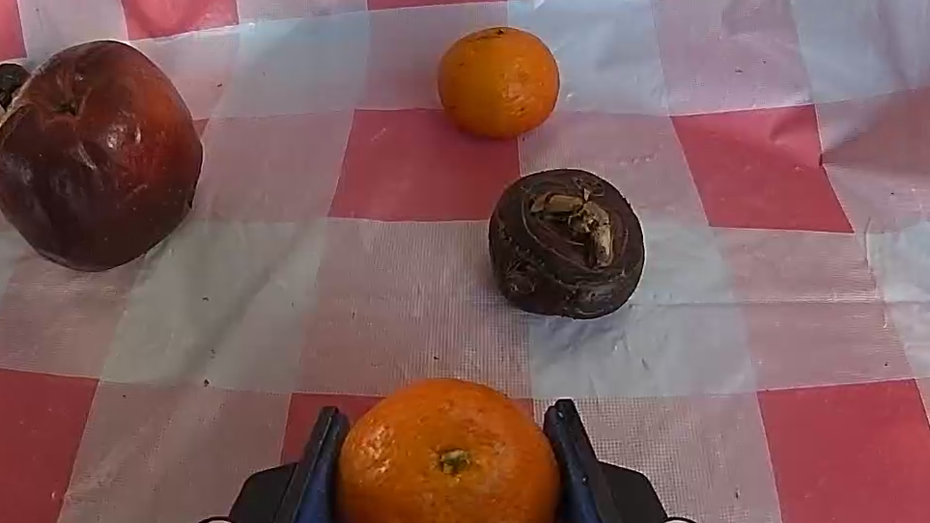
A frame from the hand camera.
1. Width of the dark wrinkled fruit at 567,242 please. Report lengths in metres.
About 0.04 m.
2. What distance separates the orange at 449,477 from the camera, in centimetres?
About 9 cm.
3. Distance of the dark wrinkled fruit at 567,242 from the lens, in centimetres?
About 14 cm.
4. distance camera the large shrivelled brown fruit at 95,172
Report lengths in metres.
About 0.13 m.
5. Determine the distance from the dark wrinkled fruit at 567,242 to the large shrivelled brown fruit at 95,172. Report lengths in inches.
About 5 in.
